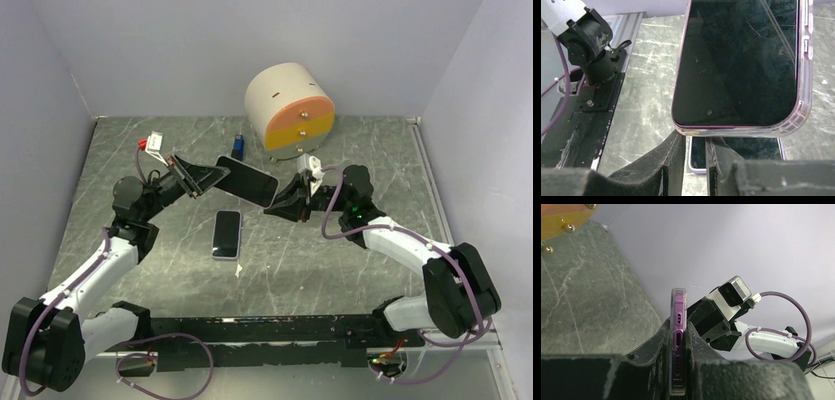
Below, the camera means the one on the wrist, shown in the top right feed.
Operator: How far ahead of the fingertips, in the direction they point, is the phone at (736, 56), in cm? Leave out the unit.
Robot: 1.1
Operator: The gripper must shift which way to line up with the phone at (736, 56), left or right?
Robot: right
